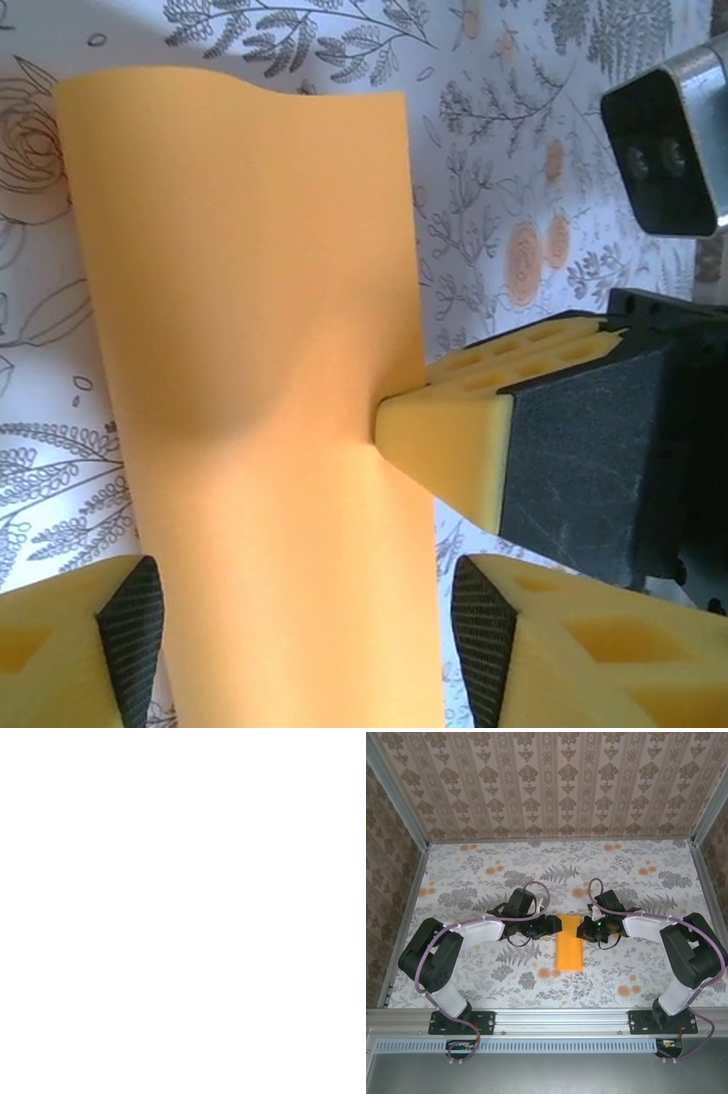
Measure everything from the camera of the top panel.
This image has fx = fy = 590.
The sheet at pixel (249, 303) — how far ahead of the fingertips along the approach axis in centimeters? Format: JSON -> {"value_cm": 4.7}
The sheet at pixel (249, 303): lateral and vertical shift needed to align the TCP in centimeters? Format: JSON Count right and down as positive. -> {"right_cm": -1.2, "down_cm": -2.9}
